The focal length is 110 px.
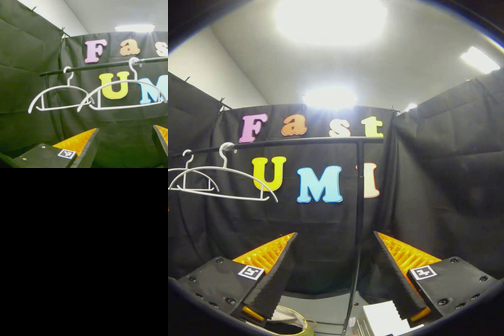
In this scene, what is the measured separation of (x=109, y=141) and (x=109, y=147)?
0.279 feet

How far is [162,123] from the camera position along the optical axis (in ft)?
2.629

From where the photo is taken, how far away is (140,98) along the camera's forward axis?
3.104ft

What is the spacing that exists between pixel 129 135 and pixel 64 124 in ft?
2.333

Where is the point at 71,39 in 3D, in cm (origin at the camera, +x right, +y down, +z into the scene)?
(-20.2, -64.3, 135.6)

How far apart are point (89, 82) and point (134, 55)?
605 mm

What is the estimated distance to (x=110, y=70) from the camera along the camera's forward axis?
1127 mm

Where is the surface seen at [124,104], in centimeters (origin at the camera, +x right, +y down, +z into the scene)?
(38.3, 23.2, 100.6)

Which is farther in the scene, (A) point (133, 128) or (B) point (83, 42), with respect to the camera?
(B) point (83, 42)

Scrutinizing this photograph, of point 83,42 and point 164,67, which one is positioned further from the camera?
point 83,42

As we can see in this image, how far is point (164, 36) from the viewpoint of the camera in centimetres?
94.8

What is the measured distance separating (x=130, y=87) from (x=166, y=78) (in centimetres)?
39.3

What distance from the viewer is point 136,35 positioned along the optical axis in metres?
1.114

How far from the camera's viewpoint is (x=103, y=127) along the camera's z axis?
40.79 inches

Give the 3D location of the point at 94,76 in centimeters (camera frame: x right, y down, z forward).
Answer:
(10.6, -9.1, 117.1)

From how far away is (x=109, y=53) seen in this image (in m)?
1.199

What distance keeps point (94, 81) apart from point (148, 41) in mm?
831

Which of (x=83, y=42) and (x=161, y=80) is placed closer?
(x=161, y=80)

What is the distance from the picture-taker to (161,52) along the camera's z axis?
938 millimetres

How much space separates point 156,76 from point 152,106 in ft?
1.162

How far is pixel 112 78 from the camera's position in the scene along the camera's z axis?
1.103 meters
